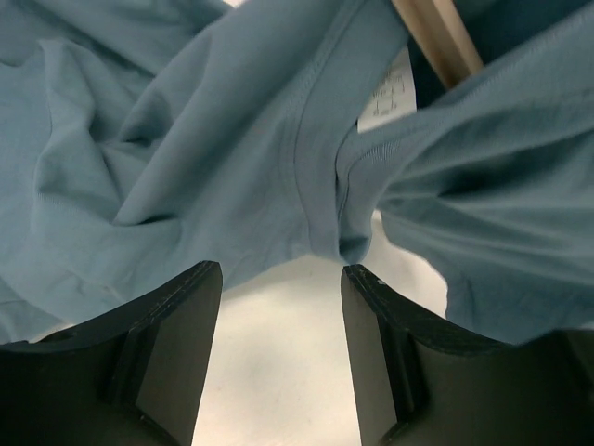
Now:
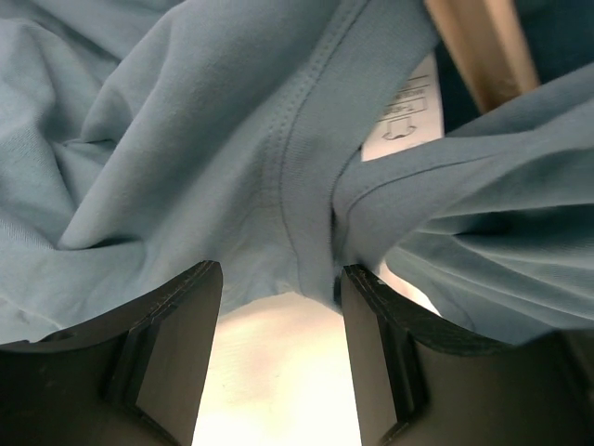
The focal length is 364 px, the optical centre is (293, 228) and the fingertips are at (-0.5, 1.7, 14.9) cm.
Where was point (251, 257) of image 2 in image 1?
[270, 226]
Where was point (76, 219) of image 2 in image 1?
[128, 201]
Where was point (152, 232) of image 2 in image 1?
[186, 210]
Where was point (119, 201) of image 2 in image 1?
[163, 183]
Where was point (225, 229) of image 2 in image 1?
[252, 199]
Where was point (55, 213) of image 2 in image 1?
[106, 198]
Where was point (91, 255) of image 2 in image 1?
[140, 230]
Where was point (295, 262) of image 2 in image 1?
[306, 226]
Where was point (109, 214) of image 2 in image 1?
[154, 195]
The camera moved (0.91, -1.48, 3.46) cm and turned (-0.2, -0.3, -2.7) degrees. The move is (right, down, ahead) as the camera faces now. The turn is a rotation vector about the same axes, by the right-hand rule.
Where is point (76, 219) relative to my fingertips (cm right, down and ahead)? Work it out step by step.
In image 1: (128, 201)
Lens distortion: small
Corrected for the turn = (128, 201) rotated by (0.2, 0.3, 2.7) degrees = (132, 192)
Shift in x = 132 − 76 = 56 px
Pixels from centre = 132 − 293 = -161 px
Depth = (focal length × move right − pixels from centre × move ahead) ÷ shift = (364 × 0.91 − (-161) × 3.46) ÷ 56 = (331.24 − (-557.06)) ÷ 56 = 888.3 ÷ 56 = 15.9 cm
Right of the camera = (x − centre x) × depth ÷ focal length = (76 − 293) × 15.9 ÷ 364 = -9.5 cm
Down from the camera = (y − centre y) × depth ÷ focal length = (219 − 228) × 15.9 ÷ 364 = -0.4 cm
From the fingertips = (right, down, depth) − fingertips = (-9.5, -0.4, 15.9) − (-0.5, 1.7, 14.9) = (-9.0, -2.1, 1.0) cm
If I closed now, would that point be between the fingertips? no
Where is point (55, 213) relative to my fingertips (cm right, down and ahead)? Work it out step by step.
In image 1: (106, 198)
Lens distortion: small
Corrected for the turn = (106, 198) rotated by (0.2, 0.3, 2.7) degrees = (110, 188)
Shift in x = 110 − 55 = 55 px
Pixels from centre = 110 − 293 = -183 px
Depth = (focal length × move right − pixels from centre × move ahead) ÷ shift = (364 × 0.91 − (-183) × 3.46) ÷ 55 = (331.24 − (-633.18)) ÷ 55 = 964.42 ÷ 55 = 17.5 cm
Right of the camera ≈ -11.6 cm
Down from the camera ≈ -0.7 cm
From the fingertips = (right, down, depth) − fingertips = (-11.6, -0.7, 17.5) − (-0.5, 1.7, 14.9) = (-11.1, -2.4, 2.6) cm
If I closed now, would that point be between the fingertips? no
